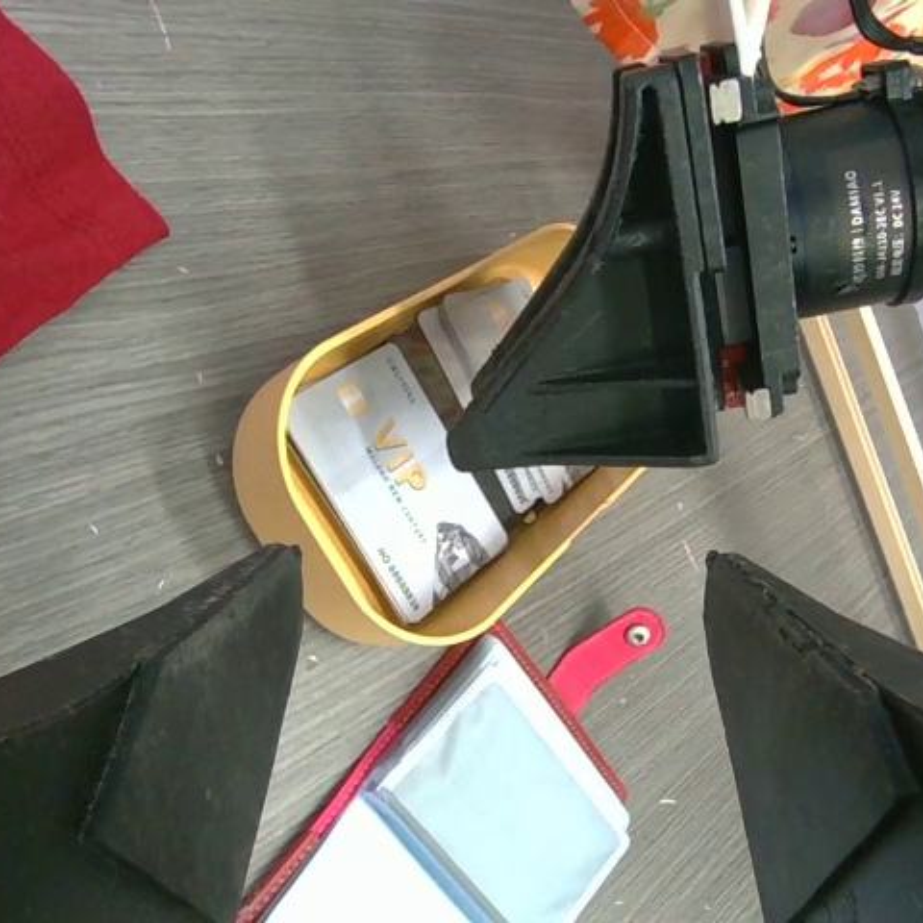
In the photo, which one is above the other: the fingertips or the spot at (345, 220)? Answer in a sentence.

The spot at (345, 220) appears above the fingertips in the photo.

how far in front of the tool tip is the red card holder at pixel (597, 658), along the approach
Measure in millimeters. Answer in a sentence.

Projected onto the approach axis, the distance from the fingertips to the red card holder at pixel (597, 658) comes to 77 mm.

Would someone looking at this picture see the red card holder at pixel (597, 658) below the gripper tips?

Yes.

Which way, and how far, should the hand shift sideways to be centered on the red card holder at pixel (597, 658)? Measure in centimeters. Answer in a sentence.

The lateral shift required before the jaws line up with the red card holder at pixel (597, 658) is 3.6 cm right.

